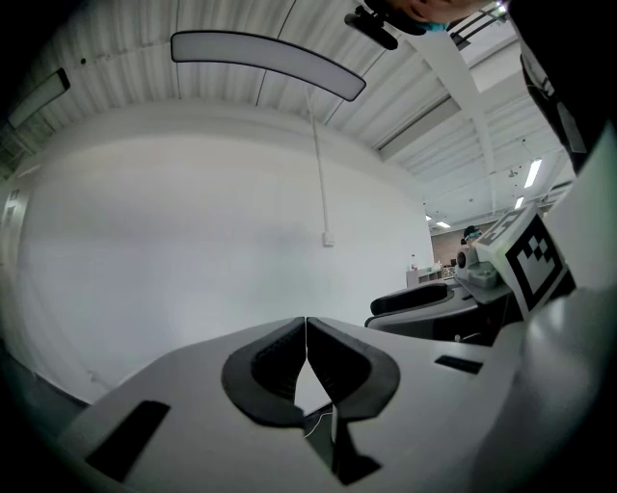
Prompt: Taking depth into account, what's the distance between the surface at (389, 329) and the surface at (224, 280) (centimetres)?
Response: 76.7 cm

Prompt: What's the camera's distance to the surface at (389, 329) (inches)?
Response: 4.3 in

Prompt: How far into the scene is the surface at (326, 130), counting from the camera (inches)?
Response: 48.5 in

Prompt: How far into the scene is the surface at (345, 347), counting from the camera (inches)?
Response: 2.6 in

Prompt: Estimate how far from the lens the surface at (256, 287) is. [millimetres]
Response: 743 mm

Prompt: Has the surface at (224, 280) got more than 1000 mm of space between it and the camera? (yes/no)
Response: no

